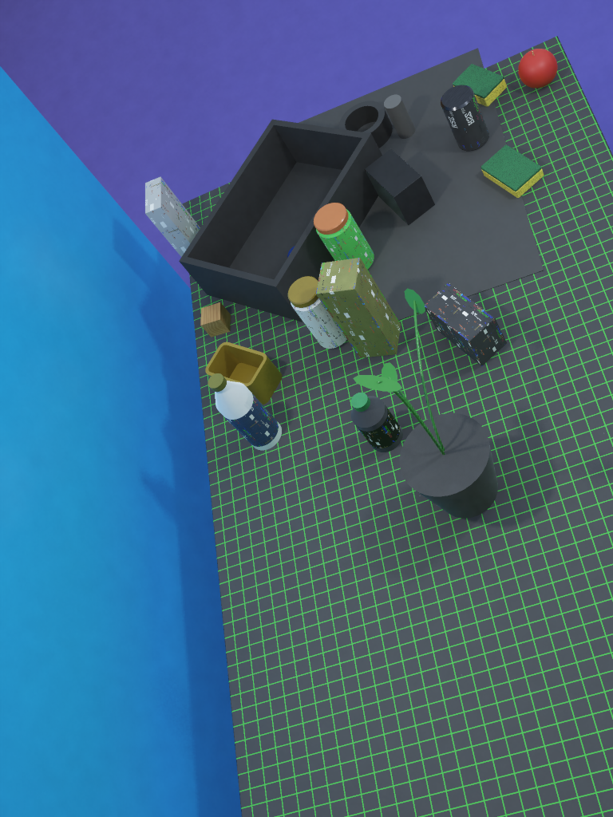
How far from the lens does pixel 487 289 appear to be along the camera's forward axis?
74.32 inches

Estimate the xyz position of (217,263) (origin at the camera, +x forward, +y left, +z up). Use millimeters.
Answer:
(2162, 186, 303)

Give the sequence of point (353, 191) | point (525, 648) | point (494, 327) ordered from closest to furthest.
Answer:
1. point (525, 648)
2. point (494, 327)
3. point (353, 191)

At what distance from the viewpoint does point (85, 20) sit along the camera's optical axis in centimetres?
478.4

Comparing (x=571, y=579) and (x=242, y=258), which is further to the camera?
(x=242, y=258)

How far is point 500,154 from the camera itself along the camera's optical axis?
200.4 cm

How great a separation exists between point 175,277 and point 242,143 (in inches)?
58.49

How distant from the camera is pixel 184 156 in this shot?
13.032 feet

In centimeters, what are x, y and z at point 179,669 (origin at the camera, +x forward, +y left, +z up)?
(184.7, 22.8, -46.7)

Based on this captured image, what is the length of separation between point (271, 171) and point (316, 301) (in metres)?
0.487

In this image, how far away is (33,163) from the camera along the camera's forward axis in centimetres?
202.1

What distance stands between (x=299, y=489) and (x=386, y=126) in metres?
0.830

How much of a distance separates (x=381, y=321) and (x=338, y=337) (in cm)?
12.5

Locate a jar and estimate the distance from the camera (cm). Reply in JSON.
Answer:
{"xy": [314, 313], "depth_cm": 187.0}

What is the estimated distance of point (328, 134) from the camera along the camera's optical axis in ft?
6.895

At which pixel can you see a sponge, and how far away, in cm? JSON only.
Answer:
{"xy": [482, 84], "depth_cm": 211.4}

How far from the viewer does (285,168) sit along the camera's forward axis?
7.376ft

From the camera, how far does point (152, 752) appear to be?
1662 millimetres

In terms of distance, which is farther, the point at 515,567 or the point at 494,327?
the point at 494,327
